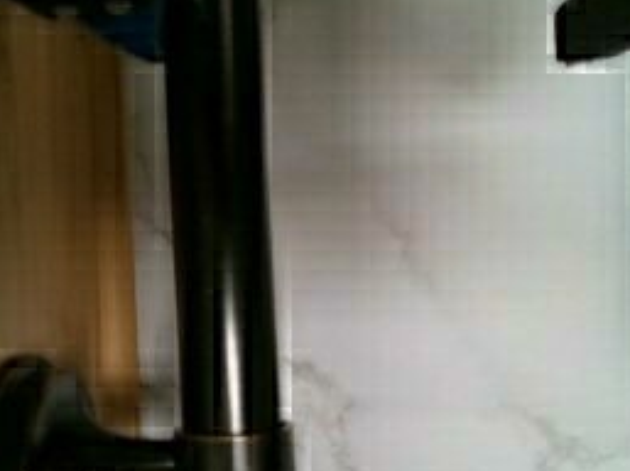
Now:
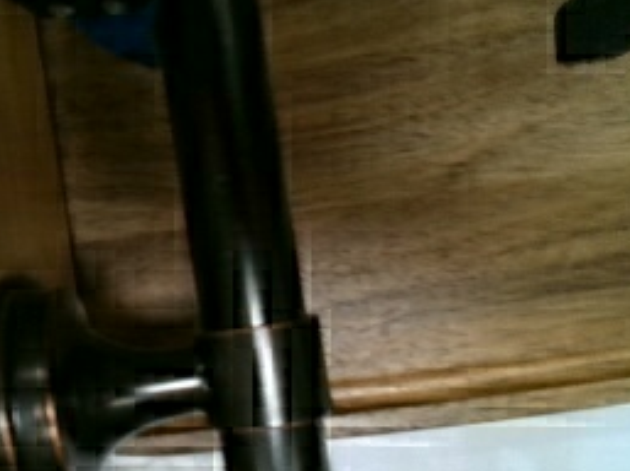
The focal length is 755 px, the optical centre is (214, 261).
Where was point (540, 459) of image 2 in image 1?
out of view
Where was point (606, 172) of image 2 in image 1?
out of view
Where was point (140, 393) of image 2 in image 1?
moved
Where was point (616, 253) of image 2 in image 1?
out of view
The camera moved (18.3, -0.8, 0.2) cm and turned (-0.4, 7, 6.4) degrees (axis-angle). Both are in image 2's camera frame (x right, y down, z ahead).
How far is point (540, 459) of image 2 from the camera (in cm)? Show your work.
Match in image 1: out of view, so can't triangulate
Depth ≈ 22.7 cm
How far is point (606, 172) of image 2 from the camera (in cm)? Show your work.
Match in image 1: out of view, so can't triangulate
Depth ≈ 21.3 cm
